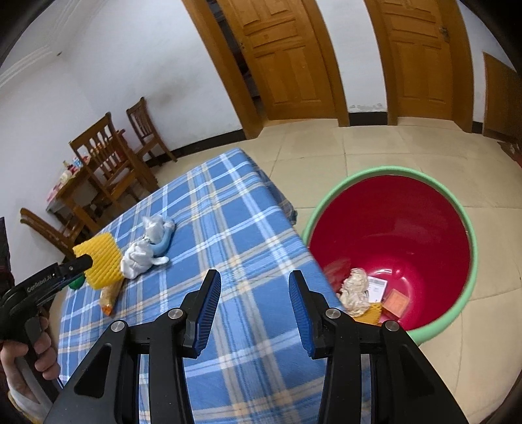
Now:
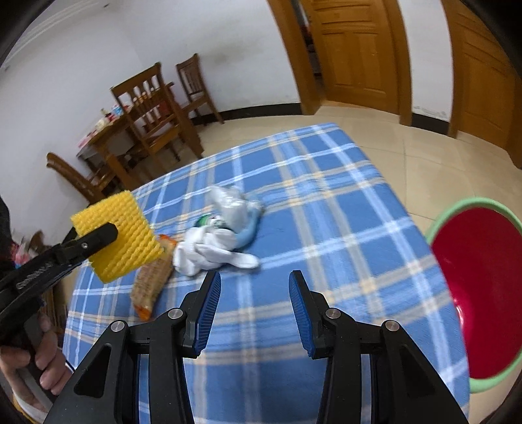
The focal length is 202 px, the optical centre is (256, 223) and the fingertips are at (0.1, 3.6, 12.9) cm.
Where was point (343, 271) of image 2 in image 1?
[219, 254]
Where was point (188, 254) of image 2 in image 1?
[127, 262]
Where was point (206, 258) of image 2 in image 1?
[137, 262]
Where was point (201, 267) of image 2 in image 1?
[139, 271]
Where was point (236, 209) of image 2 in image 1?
[152, 228]
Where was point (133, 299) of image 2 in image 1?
[101, 305]
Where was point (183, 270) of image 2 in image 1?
[127, 275]
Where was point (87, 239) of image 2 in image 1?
[73, 264]
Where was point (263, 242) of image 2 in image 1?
[174, 248]
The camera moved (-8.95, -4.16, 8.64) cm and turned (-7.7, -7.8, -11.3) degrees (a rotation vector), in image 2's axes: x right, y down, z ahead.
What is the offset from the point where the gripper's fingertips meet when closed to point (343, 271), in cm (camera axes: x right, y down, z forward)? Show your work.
Match in image 1: (219, 254)
Lens distortion: too large to triangulate
Estimated depth ~ 15.6 cm
Right of the camera ~ 7.3 cm
Down from the camera ~ 4.1 cm
Offset = (right, down, depth) - fingertips = (7.3, 4.1, 15.6) - (0.1, 3.6, 12.9) = (7.2, 0.5, 2.7) cm
Between the fingers? no
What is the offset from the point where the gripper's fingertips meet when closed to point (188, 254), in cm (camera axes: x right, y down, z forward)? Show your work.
Match in image 1: (127, 262)
Lens distortion: significant, but it mostly cancels in the depth
Without the rotation = (127, 262) rotated by (7.7, 7.8, 11.3) degrees = (162, 211)
Disparity in y = 211 - 254 = -43 px
Pixels from centre = 211 - 223 = -12 px
Depth = (focal length * move down - pixels from centre * move ahead) / disparity = (202 * (-4.16) - (-12) * 8.64) / (-43) = (-840.32 - (-103.68)) / (-43) = -736.64 / (-43) = 17.1 cm
Right of the camera ~ -6.1 cm
Down from the camera ~ 2.7 cm
Offset = (right, down, depth) - fingertips = (-6.1, 2.7, 17.1) - (0.1, 3.6, 12.9) = (-6.2, -0.9, 4.2) cm
Between the fingers? no
